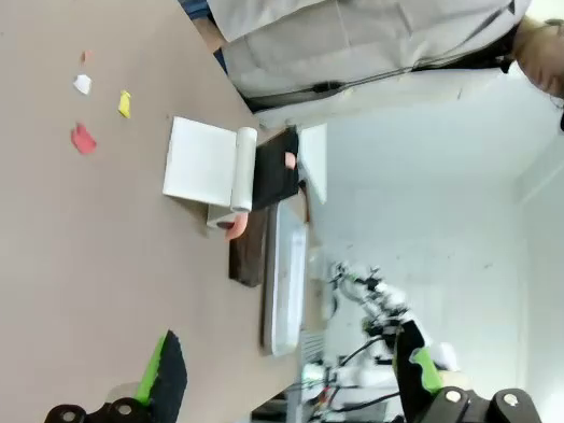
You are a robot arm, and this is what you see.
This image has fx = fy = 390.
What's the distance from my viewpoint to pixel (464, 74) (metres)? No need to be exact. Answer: 0.73 metres
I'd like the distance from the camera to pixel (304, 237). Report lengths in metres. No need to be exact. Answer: 1.17 metres
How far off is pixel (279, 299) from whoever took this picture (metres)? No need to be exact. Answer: 0.93 metres
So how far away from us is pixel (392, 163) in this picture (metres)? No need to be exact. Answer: 3.78 metres
